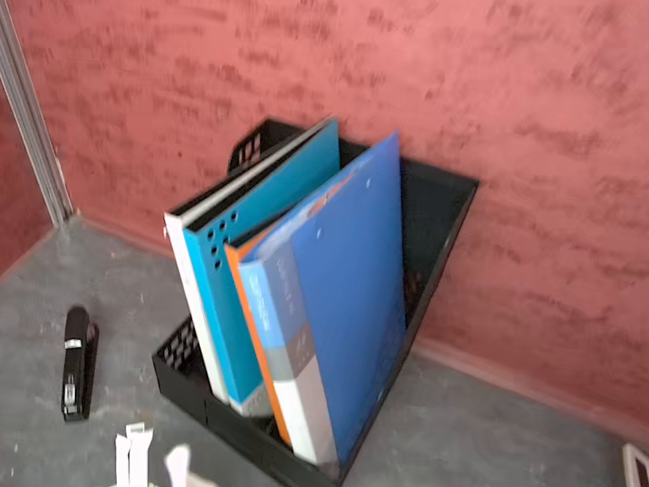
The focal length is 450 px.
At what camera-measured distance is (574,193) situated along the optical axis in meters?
0.52

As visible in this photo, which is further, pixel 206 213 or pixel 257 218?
pixel 257 218

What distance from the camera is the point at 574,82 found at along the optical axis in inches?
18.31

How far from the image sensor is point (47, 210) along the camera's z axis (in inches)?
31.40

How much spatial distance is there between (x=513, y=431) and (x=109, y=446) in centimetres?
51.0

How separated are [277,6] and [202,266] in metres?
0.28

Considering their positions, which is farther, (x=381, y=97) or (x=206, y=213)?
(x=381, y=97)

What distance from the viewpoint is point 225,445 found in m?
0.54

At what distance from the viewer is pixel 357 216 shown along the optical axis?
0.46 metres

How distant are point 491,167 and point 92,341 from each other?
0.55 m

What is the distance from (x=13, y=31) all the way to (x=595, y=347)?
892 mm

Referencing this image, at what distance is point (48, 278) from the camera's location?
680mm

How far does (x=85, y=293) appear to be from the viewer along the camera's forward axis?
672mm

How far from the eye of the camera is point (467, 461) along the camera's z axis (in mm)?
590

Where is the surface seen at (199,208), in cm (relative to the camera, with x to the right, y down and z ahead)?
(-11.1, -2.9, 38.1)

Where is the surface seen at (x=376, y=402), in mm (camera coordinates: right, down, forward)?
(54, 173, 545)

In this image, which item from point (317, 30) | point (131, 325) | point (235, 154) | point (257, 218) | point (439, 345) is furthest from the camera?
point (439, 345)

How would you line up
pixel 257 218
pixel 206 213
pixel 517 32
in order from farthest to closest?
1. pixel 517 32
2. pixel 257 218
3. pixel 206 213

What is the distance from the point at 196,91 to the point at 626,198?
0.47 metres

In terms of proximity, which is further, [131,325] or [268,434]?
[131,325]

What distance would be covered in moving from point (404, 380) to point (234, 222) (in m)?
0.38

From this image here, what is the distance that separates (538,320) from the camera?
62.5cm

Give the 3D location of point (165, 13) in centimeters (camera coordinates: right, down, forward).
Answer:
(-19.6, -26.3, 53.1)
